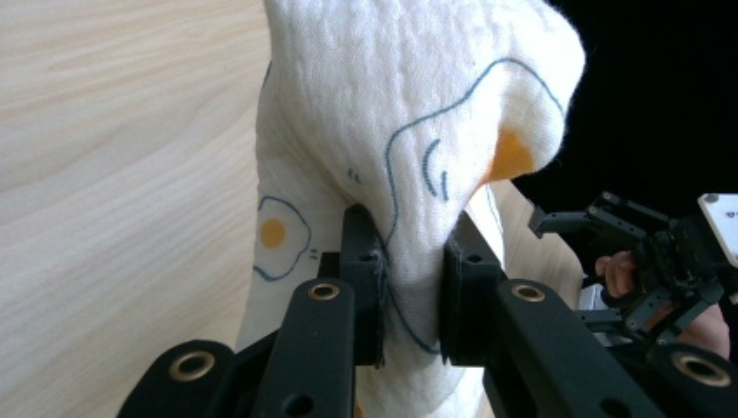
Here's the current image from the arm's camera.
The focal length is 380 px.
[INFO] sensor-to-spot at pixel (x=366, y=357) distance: 8.2 cm
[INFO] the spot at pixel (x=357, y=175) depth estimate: 9.0 cm
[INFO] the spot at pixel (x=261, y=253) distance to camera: 12.0 cm
